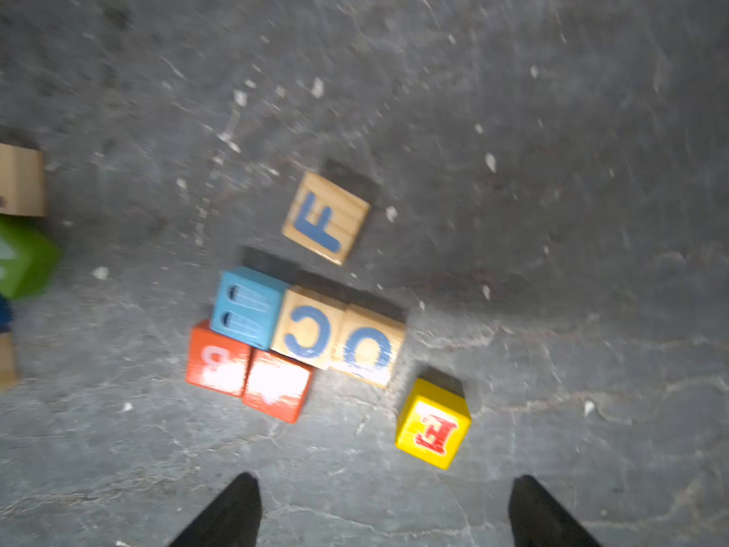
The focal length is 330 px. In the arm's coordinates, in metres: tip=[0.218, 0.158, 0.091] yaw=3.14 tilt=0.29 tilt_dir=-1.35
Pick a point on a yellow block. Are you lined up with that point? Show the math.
Yellow block: pixel (435, 415)
Where the gripper would land: (403, 371)
Gap right in the image: about 0.016 m
Gap up in the image: about -0.013 m
Image right, in the arm's axes = (cos(yaw), sin(yaw)) = (cos(3.14), sin(3.14)) = (-1.000, 0.002)
Image up, in the arm's axes = (-sin(yaw), cos(yaw)) = (-0.002, -1.000)
Move = gap right * image right + gap up * image up = 0.016 * (-1.000, 0.002) + (-0.013) * (-0.002, -1.000) = (-0.016, 0.013) m
Goal = tip + move = (0.218, 0.158) + (-0.016, 0.013) = (0.202, 0.171) m
Length of the move = sqrt((-0.016)^2 + 0.013^2) = 0.021 m
Lined up (within 0.02 m)? 0.021 >= 0.02, so no
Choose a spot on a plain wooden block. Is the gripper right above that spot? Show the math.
Plain wooden block: pixel (313, 313)
Where the gripper would land: (403, 371)
Gap right in the image: about -0.042 m
Gap up in the image: about 0.032 m
Image right, in the arm's axes = (cos(yaw), sin(yaw)) = (cos(3.14), sin(3.14)) = (-1.000, 0.002)
Image up, in the arm's axes = (-sin(yaw), cos(yaw)) = (-0.002, -1.000)
Move = gap right * image right + gap up * image up = -0.042 * (-1.000, 0.002) + 0.032 * (-0.002, -1.000) = (0.042, -0.032) m
Goal = tip + move = (0.218, 0.158) + (0.042, -0.032) = (0.260, 0.126) m
Length of the move = sqrt(0.042^2 + (-0.032)^2) = 0.053 m
Lined up (within 0.02 m)? 0.053 >= 0.02, so no
